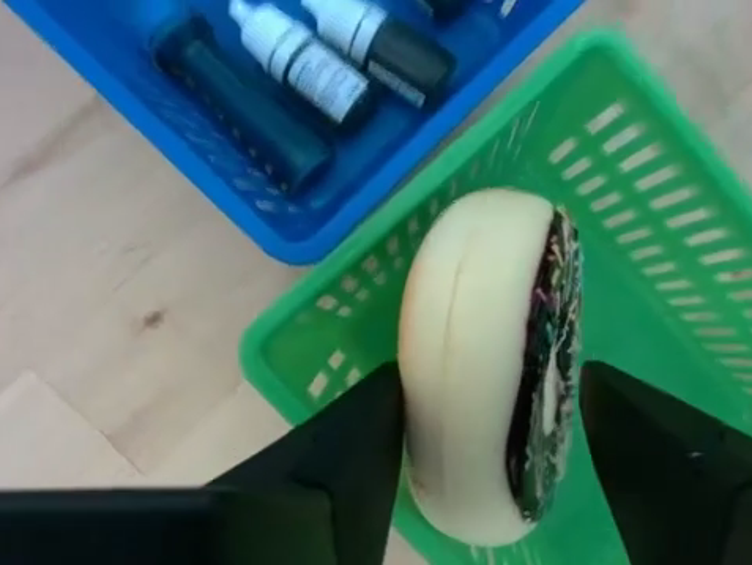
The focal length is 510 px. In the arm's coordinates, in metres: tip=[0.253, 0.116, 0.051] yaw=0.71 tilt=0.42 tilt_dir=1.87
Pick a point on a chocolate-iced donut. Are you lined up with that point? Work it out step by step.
Chocolate-iced donut: pixel (478, 363)
Where the gripper would land: (491, 378)
Gap right in the picture ≈ -0.007 m
Gap up in the picture ≈ 0.005 m
Picture right, in the arm's axes = (cos(yaw), sin(yaw)) = (cos(0.71), sin(0.71)) = (0.758, 0.652)
Picture up, in the arm's axes = (-sin(yaw), cos(yaw)) = (-0.652, 0.758)
Move = gap right × picture right + gap up × picture up = -0.007 × (0.758, 0.652) + 0.005 × (-0.652, 0.758) = (-0.009, -0.001) m
Goal = tip + move = (0.253, 0.116) + (-0.009, -0.001) = (0.244, 0.115) m
Distance to move = √((-0.009)² + (-0.001)²) = 0.009 m
Lined up (within 0.02 m)? 0.009 < 0.02, so yes
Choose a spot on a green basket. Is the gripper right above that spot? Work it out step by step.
Green basket: pixel (692, 270)
Where the gripper would land: (491, 378)
Gap right in the picture ≈ 0.069 m
Gap up in the picture ≈ 0.025 m
Picture right, in the arm's axes = (cos(yaw), sin(yaw)) = (cos(0.71), sin(0.71)) = (0.758, 0.652)
Picture up, in the arm's axes = (-sin(yaw), cos(yaw)) = (-0.652, 0.758)
Move = gap right × picture right + gap up × picture up = 0.069 × (0.758, 0.652) + 0.025 × (-0.652, 0.758) = (0.036, 0.064) m
Goal = tip + move = (0.253, 0.116) + (0.036, 0.064) = (0.289, 0.180) m
Distance to move = √(0.036² + 0.064²) = 0.073 m
Lined up (within 0.02 m)? 0.073 ≥ 0.02, so no
